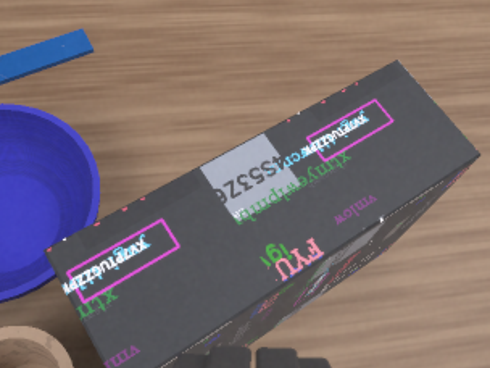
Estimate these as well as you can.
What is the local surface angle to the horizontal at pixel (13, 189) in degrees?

About 0°

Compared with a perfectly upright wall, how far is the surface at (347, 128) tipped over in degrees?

About 90°

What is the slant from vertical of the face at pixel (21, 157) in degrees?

About 44°

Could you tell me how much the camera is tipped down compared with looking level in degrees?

About 65°

